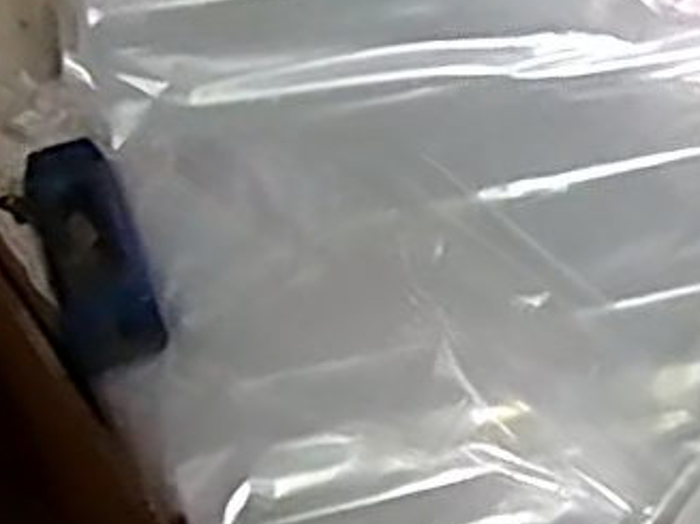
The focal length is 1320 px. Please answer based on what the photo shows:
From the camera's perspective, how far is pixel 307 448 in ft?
2.008

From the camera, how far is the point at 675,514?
0.591m

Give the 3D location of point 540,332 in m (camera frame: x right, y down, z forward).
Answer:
(0.093, 0.034, 0.635)

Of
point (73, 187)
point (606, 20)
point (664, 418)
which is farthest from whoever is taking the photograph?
point (606, 20)

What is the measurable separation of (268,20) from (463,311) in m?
0.212

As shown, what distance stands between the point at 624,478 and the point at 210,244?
0.778 feet

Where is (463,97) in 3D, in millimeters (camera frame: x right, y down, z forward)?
(62, -89, 720)

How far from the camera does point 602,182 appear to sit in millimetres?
695

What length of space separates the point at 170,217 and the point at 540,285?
0.191 metres

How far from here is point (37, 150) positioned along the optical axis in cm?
71.0

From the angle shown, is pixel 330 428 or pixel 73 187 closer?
pixel 330 428

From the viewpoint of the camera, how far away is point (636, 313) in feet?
2.129

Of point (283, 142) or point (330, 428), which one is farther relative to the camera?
point (283, 142)

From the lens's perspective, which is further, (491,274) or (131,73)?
(131,73)

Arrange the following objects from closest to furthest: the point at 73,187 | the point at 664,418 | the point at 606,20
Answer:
the point at 664,418 → the point at 73,187 → the point at 606,20

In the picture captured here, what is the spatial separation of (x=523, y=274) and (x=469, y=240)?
0.033m

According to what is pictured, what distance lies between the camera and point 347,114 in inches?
28.12

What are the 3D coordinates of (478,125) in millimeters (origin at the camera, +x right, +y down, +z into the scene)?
(69, -73, 707)

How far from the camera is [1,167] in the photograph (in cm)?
71.4

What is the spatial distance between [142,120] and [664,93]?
285 millimetres

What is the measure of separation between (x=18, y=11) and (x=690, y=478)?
1.476 ft

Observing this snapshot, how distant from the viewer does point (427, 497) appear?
0.598m

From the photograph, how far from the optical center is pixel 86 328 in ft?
2.133
